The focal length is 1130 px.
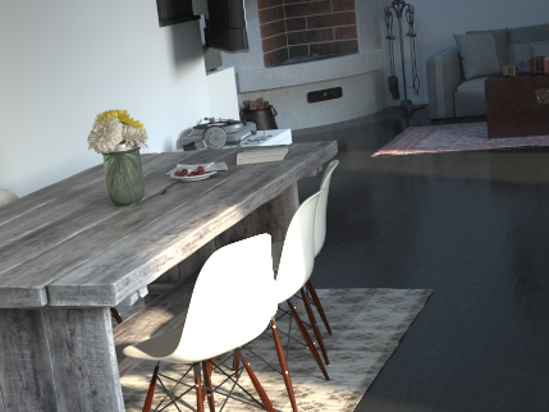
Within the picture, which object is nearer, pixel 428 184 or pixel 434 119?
pixel 428 184

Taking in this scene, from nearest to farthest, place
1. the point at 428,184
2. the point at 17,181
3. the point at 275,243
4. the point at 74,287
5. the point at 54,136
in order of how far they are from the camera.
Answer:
the point at 74,287
the point at 275,243
the point at 17,181
the point at 54,136
the point at 428,184

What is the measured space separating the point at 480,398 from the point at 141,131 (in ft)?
5.22

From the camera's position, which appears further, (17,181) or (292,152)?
(17,181)

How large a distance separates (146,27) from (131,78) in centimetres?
43

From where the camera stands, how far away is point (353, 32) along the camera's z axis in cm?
1208

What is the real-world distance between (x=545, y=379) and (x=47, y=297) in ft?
6.47

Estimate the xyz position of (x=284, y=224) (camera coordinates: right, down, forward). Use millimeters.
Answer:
(45, 87, 5288)

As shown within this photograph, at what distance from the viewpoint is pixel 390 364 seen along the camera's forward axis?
4.59m

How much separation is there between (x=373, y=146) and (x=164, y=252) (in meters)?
6.73

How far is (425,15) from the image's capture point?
40.6ft

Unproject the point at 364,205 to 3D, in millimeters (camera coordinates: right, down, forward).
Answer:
(593, -1, 7688)

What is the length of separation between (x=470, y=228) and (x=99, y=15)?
2497 millimetres

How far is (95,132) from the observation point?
13.9 ft

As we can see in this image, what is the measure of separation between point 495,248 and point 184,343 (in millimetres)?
3087

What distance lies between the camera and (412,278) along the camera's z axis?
581 cm

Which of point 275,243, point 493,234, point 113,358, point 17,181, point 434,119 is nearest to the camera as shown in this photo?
point 113,358

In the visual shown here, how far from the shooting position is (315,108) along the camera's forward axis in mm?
11842

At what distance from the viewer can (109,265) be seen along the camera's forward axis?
3404 millimetres

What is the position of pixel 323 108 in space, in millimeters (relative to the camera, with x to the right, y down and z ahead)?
(491, -1004, 11878)

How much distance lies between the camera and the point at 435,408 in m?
4.09

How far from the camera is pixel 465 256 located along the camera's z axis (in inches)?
241

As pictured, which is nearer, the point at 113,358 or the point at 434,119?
the point at 113,358
